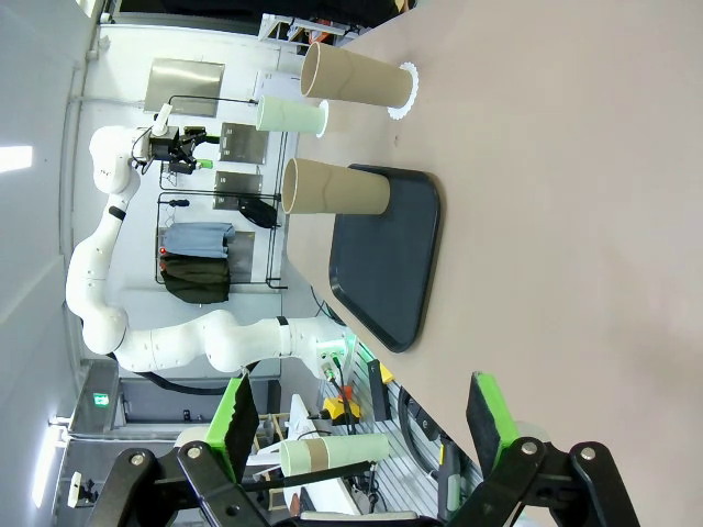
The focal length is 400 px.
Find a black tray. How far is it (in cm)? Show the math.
Location: (381, 258)
Endpoints: (372, 332), (394, 168)
Size in the image = sqrt((394 - 372)^2 + (332 - 168)^2) = 165 px
True size: about 26.6 cm
Distance from the camera = focal length * true size / size in the image = 400 * 26.6 / 165 = 64.5 cm
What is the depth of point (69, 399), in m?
3.52
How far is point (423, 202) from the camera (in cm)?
53.2
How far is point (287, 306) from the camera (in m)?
4.52
